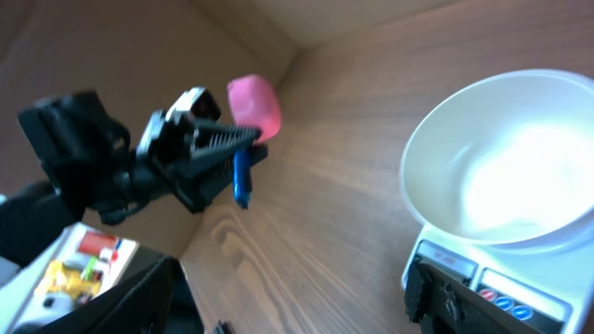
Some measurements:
**Hey, is the white scale @ (533, 278) within 0.41 metres of your fingertips right now?**
yes

